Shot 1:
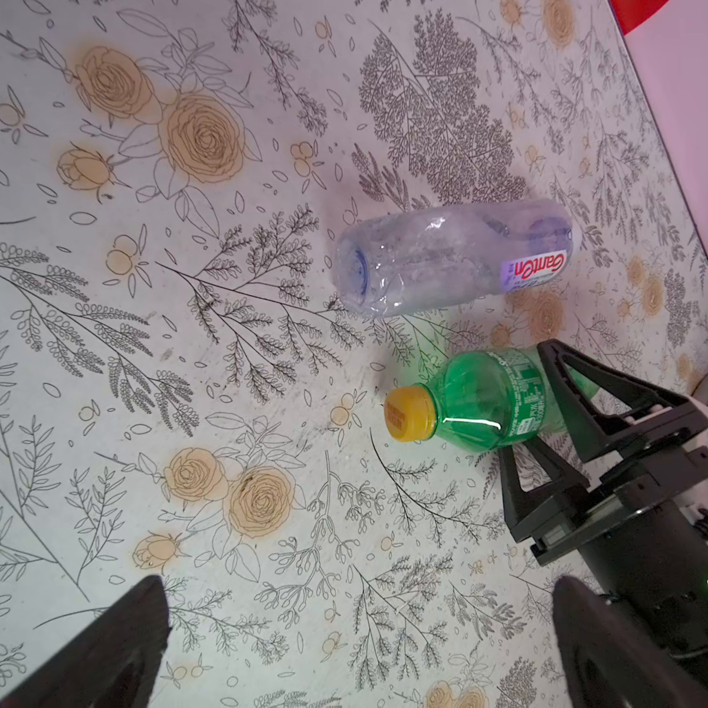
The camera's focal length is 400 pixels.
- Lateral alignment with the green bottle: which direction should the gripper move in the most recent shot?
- Right
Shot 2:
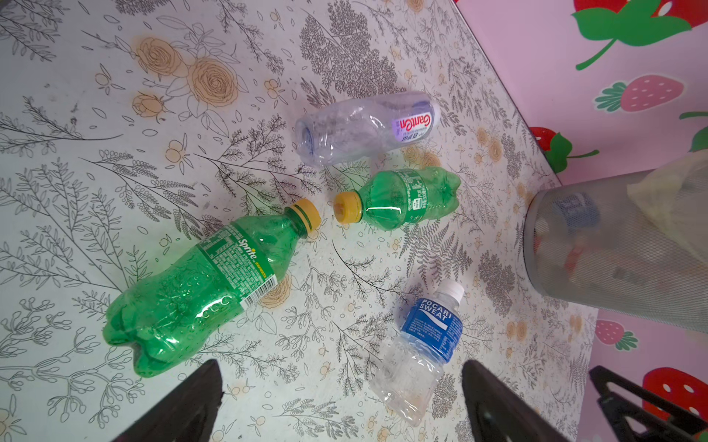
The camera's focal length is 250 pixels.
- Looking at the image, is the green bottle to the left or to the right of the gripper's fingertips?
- Left
